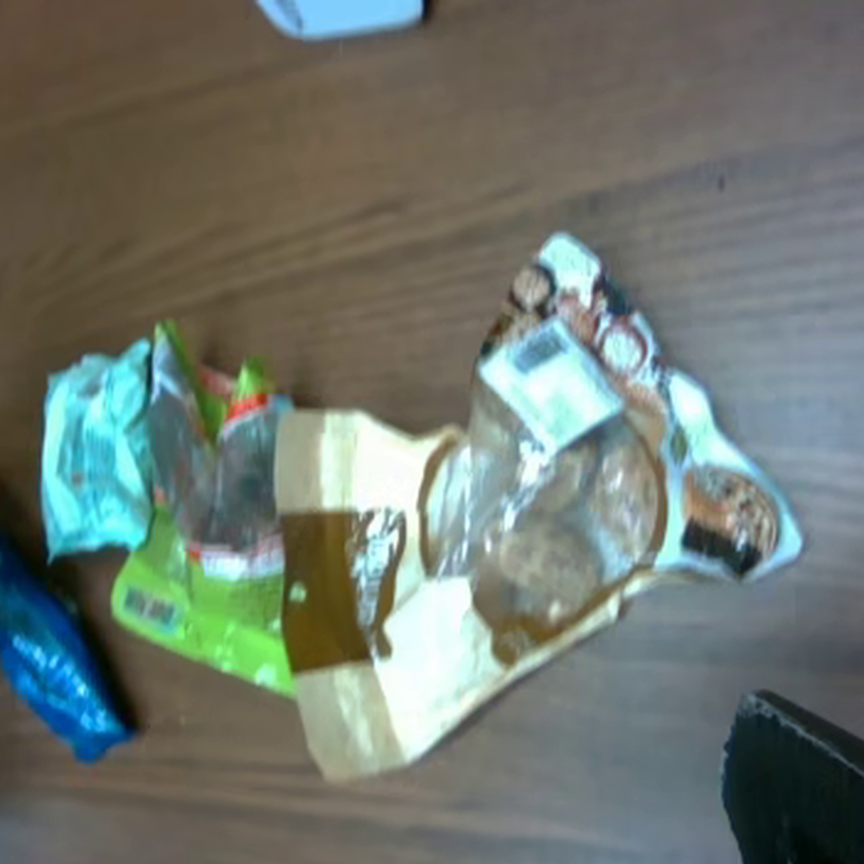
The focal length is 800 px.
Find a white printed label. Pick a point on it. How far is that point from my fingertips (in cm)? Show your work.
Where the fingertips would meet: pixel (333, 732), depth ≈ 9.5 cm
White printed label: pixel (542, 372), depth ≈ 31.8 cm
Forward = object depth - fingertip depth = 31.8 - 9.5 = 22.3 cm
Right of the fingertips ≈ 8.3 cm
Down from the fingertips ≈ -6.1 cm
Straight-line distance = √(forward² + right² + down²) = √(22.3² + 8.3² + (-6.1)²) = 24.6 cm
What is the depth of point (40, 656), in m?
0.453
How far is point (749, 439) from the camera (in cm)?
31.6
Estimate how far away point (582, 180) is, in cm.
35.9
